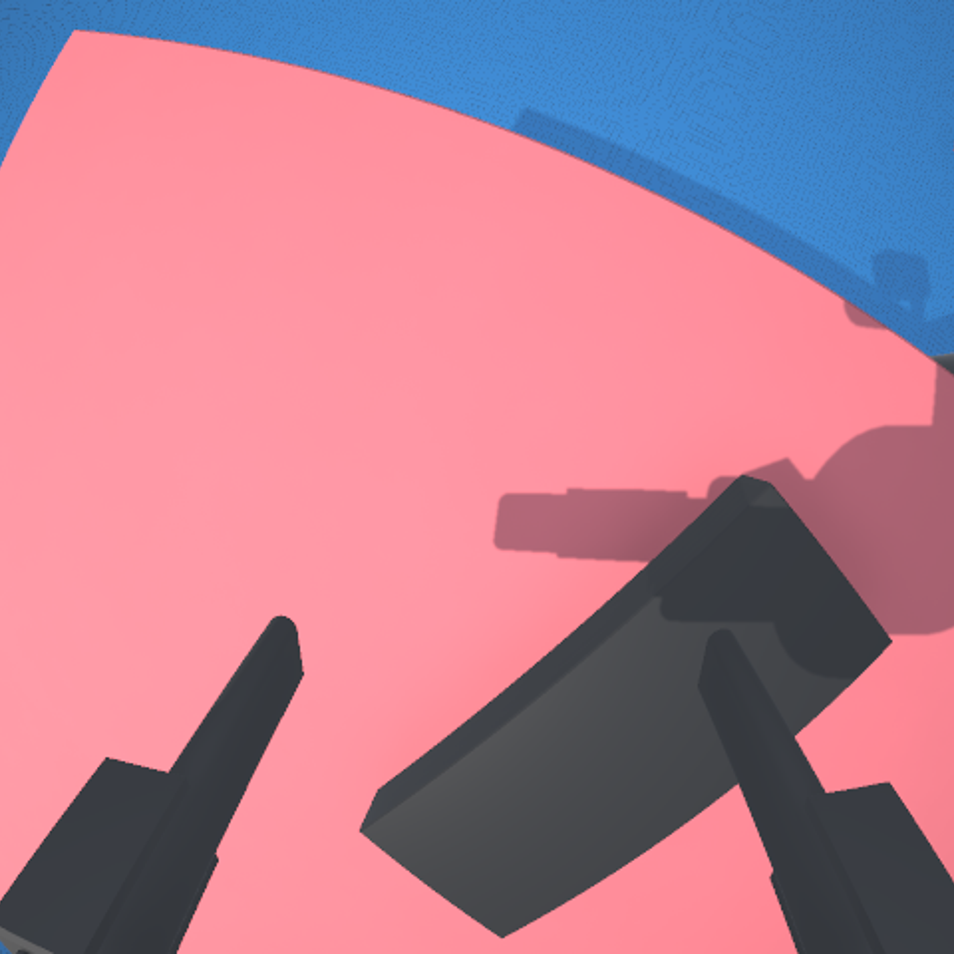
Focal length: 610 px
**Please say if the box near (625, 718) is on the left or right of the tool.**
right

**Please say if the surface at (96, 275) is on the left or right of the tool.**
left

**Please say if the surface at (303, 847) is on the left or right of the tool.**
left

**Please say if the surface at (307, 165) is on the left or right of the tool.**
left

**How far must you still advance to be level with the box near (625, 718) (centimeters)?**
4.9 centimeters

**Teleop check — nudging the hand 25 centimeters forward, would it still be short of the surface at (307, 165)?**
no

